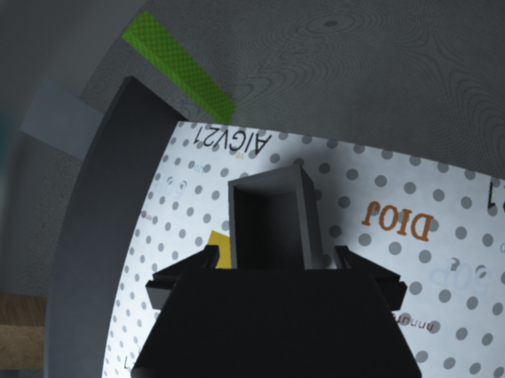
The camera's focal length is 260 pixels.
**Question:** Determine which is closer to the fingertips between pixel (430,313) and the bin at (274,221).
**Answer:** the bin

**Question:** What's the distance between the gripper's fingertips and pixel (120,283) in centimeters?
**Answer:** about 31.4 cm

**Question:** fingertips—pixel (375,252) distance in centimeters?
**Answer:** about 11.3 cm

